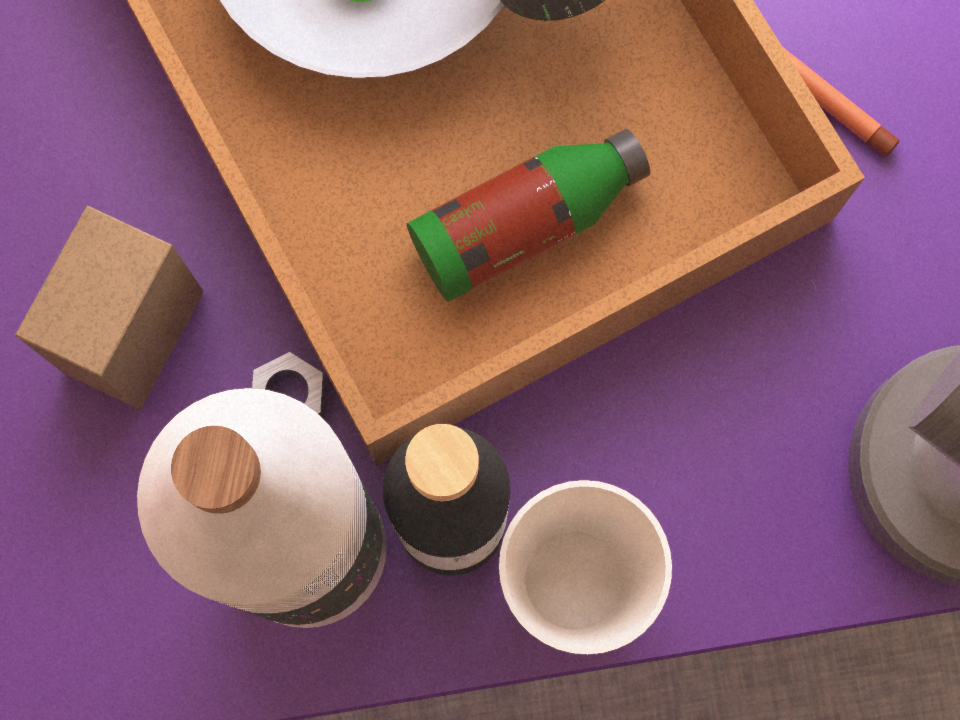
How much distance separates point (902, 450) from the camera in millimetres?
831

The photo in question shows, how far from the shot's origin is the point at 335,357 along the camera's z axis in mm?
801

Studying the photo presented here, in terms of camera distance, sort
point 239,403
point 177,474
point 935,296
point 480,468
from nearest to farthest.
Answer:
point 177,474, point 239,403, point 480,468, point 935,296

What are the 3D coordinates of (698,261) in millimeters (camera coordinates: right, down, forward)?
(115, -52, 812)

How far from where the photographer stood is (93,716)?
2.740ft

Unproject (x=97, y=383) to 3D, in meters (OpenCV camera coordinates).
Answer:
(-0.206, 0.013, 0.831)

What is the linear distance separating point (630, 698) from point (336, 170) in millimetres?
774

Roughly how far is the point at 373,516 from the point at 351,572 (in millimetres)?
48

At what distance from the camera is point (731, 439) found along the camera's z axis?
0.868 m

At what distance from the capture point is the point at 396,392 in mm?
870

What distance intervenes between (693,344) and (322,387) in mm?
212

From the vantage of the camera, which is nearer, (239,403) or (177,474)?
(177,474)

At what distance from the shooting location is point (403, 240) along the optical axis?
88.9 centimetres

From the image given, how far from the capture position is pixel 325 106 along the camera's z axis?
90.6 cm

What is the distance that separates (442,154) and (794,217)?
0.688 feet

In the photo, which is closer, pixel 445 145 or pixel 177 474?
pixel 177 474

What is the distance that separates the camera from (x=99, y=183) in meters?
0.899

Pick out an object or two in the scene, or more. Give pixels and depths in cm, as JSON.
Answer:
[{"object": "bottle", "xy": [524, 211], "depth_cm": 84.1}, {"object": "cup", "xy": [585, 567], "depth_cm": 84.8}]
